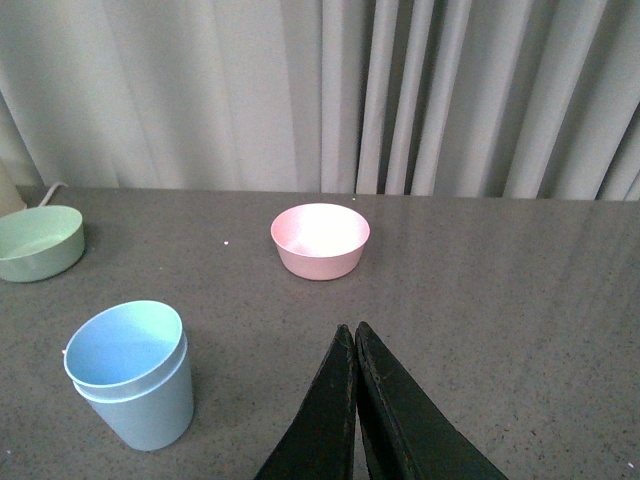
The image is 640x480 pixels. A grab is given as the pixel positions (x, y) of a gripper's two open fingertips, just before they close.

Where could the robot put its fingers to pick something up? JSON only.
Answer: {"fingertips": [[67, 396], [195, 340]]}

